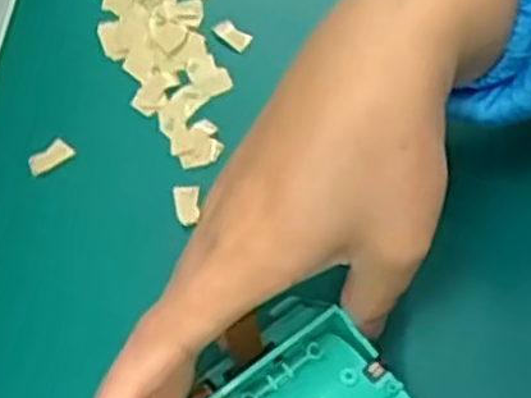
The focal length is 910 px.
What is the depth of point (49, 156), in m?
0.415
